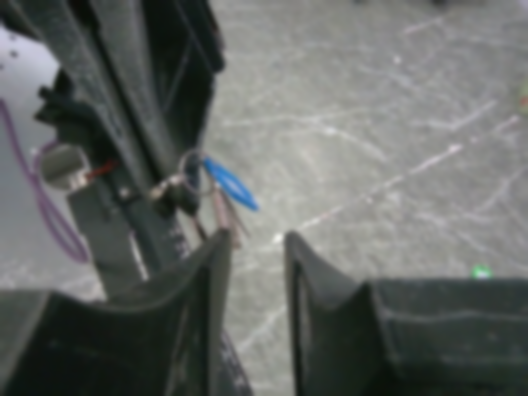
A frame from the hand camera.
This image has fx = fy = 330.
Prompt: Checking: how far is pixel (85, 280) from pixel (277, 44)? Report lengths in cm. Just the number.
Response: 46.7

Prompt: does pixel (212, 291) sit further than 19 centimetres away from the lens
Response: No.

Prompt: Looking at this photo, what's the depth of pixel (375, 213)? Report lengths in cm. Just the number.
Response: 45.8

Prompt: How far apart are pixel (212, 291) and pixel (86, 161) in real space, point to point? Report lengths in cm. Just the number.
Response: 46.1

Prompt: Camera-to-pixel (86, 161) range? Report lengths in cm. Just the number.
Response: 47.3

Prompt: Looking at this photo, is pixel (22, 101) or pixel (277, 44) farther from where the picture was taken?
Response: pixel (277, 44)

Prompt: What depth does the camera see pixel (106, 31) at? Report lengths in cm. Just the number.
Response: 10.8

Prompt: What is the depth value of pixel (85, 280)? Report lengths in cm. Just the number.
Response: 42.1

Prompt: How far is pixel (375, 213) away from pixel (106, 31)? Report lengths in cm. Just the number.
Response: 41.3

